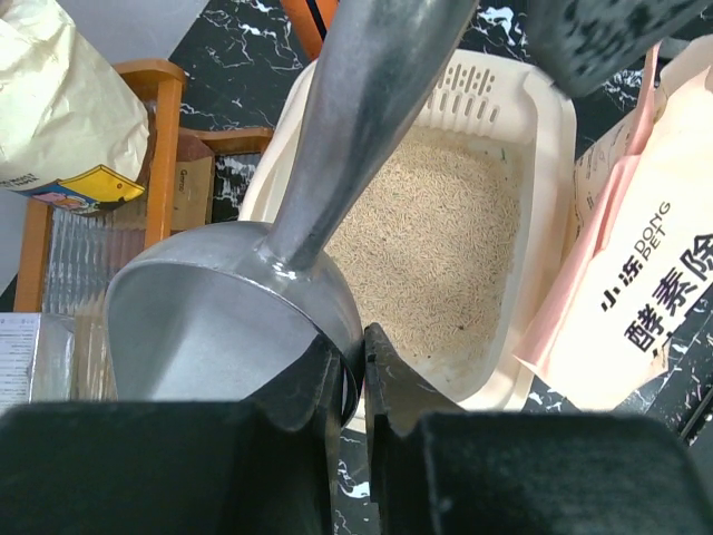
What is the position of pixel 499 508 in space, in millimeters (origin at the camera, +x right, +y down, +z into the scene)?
(10, 16, 29)

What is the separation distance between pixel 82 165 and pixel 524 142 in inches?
14.28

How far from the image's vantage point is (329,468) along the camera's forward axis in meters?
0.091

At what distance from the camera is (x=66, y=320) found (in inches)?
14.22

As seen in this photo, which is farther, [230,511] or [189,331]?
[189,331]

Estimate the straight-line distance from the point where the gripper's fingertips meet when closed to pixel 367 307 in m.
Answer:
0.318

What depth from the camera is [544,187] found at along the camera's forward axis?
342 mm

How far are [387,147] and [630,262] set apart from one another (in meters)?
0.210

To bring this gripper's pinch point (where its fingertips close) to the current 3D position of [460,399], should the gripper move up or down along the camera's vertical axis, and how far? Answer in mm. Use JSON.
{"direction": "down", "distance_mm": 68}

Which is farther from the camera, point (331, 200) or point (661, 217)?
point (661, 217)

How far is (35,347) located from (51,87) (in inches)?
7.62

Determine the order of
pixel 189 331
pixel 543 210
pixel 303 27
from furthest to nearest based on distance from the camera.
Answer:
pixel 303 27 > pixel 543 210 > pixel 189 331

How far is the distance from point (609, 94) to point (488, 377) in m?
0.360

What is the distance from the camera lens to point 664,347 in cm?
26.1

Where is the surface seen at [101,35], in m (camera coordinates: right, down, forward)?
(-0.295, -0.272, 0.494)

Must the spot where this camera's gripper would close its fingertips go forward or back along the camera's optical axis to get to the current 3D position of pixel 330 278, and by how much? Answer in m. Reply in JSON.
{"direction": "back", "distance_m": 0.032}

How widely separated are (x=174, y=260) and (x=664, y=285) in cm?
26.3

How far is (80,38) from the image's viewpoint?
28.6 centimetres

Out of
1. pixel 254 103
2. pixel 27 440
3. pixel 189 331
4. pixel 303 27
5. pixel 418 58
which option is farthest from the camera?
pixel 254 103

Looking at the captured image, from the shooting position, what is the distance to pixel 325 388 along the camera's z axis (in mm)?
87

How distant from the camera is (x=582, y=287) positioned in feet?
0.726

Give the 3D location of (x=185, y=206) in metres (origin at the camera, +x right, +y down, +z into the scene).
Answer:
(-0.183, -0.069, 0.460)

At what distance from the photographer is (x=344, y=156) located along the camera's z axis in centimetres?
7.7

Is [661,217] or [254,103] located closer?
[661,217]

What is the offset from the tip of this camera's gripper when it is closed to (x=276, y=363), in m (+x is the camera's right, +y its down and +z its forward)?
(-0.026, 0.012, -0.002)

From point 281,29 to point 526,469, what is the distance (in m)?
0.628

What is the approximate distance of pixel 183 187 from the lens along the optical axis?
1.521 ft
